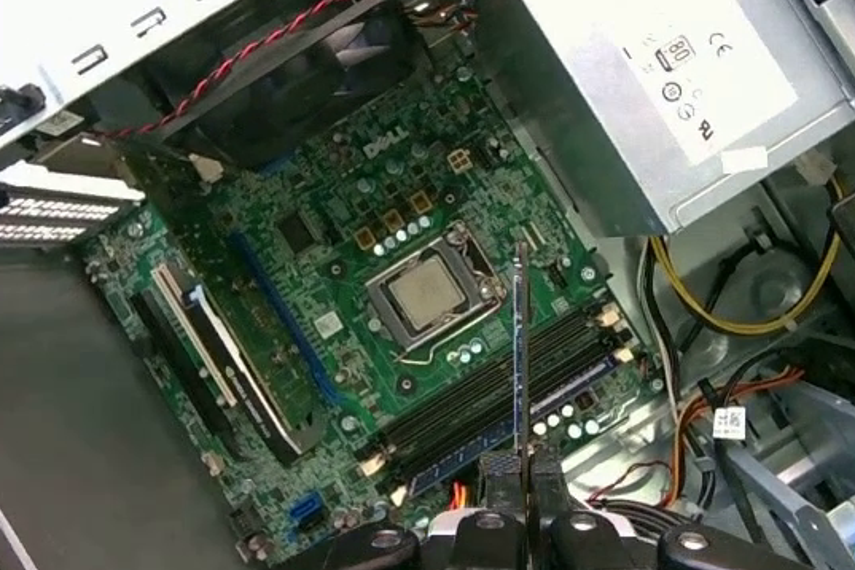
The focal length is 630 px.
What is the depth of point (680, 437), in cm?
32.9
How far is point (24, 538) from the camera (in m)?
0.228
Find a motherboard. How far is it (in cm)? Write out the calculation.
Location: (312, 303)
Endpoints: (164, 395), (555, 198)
Size in pixels = sqrt((555 - 164)^2 + (395 - 198)^2) = 438 px
Actual size ≈ 24.4 cm
Depth = focal length * actual size / size in pixels = 630 * 24.4 / 438 = 35.1 cm
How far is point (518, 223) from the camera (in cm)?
35.2
